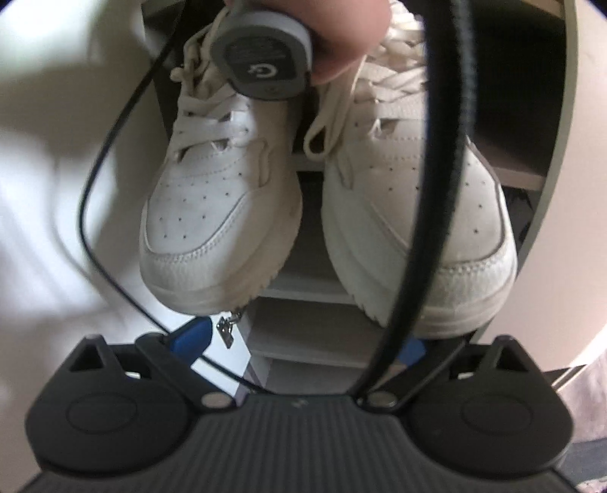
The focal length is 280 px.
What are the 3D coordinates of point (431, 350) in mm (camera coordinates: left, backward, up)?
(-43, -84, -33)

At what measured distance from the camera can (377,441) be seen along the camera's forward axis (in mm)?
47

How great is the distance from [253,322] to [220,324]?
0.458 ft

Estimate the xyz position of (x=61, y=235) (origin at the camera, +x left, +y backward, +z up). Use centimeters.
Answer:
(20.2, -17.3, 1.5)

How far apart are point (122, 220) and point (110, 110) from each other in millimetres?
111

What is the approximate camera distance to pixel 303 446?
47 mm

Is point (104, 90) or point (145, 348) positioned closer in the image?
point (145, 348)

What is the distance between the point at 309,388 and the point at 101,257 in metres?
0.565

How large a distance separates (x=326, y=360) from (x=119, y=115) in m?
0.500

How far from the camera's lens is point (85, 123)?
0.174 metres

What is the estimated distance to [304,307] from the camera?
578 millimetres

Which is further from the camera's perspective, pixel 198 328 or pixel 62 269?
pixel 62 269

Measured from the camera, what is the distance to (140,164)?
247 mm

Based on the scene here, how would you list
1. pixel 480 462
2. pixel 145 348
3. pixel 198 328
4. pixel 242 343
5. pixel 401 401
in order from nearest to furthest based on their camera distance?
pixel 480 462, pixel 401 401, pixel 145 348, pixel 198 328, pixel 242 343

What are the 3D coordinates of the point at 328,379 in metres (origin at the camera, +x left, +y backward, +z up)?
(-0.063, -0.647, -0.310)

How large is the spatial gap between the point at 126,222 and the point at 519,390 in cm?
31.2

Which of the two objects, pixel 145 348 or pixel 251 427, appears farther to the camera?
pixel 145 348

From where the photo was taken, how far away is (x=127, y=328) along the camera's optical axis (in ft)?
0.827

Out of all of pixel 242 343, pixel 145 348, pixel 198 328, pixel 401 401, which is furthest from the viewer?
pixel 242 343

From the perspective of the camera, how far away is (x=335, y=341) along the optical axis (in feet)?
1.724

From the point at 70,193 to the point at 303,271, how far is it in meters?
0.336

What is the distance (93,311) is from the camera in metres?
0.212

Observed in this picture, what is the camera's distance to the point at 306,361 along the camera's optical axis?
0.509m
